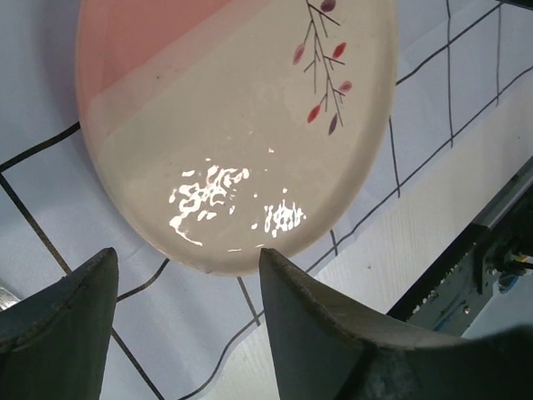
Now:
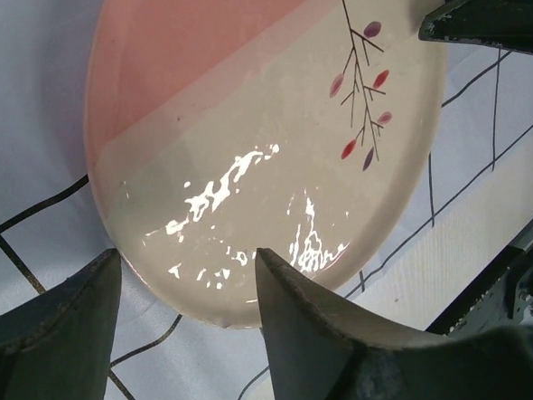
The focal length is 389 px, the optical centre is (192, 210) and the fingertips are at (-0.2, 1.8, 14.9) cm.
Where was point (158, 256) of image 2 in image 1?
[144, 201]
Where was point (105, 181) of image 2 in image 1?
[94, 130]
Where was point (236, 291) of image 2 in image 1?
[216, 241]
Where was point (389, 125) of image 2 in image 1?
[350, 93]
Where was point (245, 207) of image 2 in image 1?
[222, 163]
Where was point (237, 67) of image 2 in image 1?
[208, 34]
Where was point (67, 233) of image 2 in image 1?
[61, 177]
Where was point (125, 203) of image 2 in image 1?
[112, 152]
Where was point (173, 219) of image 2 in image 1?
[156, 169]
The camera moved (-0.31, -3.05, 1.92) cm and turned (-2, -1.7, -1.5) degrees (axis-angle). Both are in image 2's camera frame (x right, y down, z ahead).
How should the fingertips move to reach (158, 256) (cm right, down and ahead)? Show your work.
Same point in image 1: (144, 201)
Lens distortion: small
With the camera's turn undone = (144, 201) rotated by (2, 1.7, 1.5) degrees = (156, 186)
Disparity in y = 186 - 256 = -70 px
Pixels from centre = 186 - 210 = -24 px
Depth = (focal length * move down - pixels from centre * move ahead) / disparity = (389 * (-3.05) - (-24) * 1.92) / (-70) = (-1186.45 - (-46.08)) / (-70) = -1140.37 / (-70) = 16.3 cm
Right of the camera = (x - centre x) * depth / focal length = (158 - 192) * 16.3 / 389 = -1.4 cm
Down from the camera = (y - centre y) * depth / focal length = (256 - 210) * 16.3 / 389 = 1.9 cm
Offset = (right, down, depth) - fingertips = (-1.4, 1.9, 16.3) - (-0.2, 1.8, 14.9) = (-1.2, 0.1, 1.4) cm
Between the fingers? maybe
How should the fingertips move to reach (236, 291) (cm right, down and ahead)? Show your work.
Same point in image 1: (216, 241)
Lens distortion: small
With the camera's turn undone = (216, 241) rotated by (2, 1.7, 1.5) degrees = (227, 228)
Disparity in y = 228 - 291 = -63 px
Pixels from centre = 228 - 210 = 18 px
Depth = (focal length * move down - pixels from centre * move ahead) / disparity = (389 * (-3.05) - 18 * 1.92) / (-63) = (-1186.45 - 34.56) / (-63) = -1221.01 / (-63) = 19.4 cm
Right of the camera = (x - centre x) * depth / focal length = (236 - 192) * 19.4 / 389 = 2.2 cm
Down from the camera = (y - centre y) * depth / focal length = (291 - 210) * 19.4 / 389 = 4.0 cm
Offset = (right, down, depth) - fingertips = (2.2, 4.0, 19.4) - (-0.2, 1.8, 14.9) = (2.4, 2.2, 4.5) cm
Between the fingers? no
